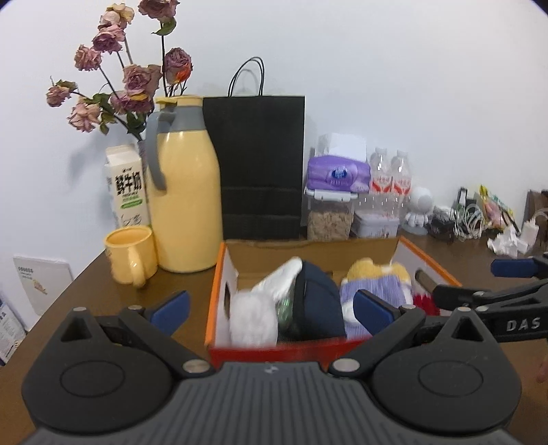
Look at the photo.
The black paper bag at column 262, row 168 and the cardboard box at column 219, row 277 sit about 11.7in from each other.
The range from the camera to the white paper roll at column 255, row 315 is 9.2in.
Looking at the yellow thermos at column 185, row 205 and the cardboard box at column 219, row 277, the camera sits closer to the cardboard box.
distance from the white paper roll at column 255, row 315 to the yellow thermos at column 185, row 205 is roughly 9.9in
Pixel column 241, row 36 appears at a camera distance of 20.3in.
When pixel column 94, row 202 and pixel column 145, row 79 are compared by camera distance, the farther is pixel column 94, row 202.
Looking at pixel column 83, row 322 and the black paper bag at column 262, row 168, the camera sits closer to pixel column 83, row 322.
